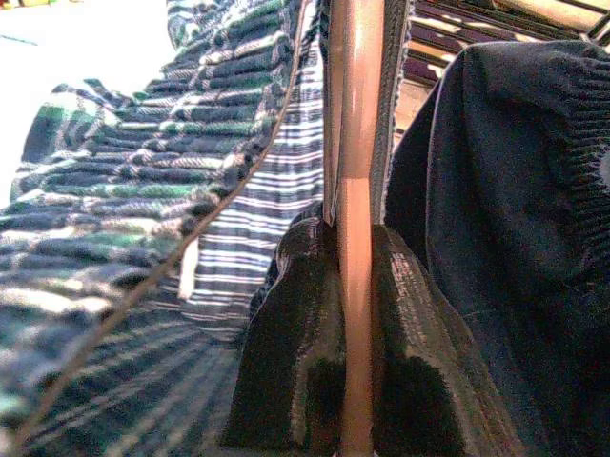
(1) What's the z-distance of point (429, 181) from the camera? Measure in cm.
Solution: Roughly 27.1 centimeters
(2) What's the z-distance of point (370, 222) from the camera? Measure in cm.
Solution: Roughly 7.2 centimeters
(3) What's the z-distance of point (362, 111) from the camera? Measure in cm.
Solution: Roughly 7.6 centimeters
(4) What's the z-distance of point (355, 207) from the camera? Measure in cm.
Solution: Roughly 7.2 centimeters
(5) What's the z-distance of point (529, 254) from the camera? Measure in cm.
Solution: Roughly 22.0 centimeters
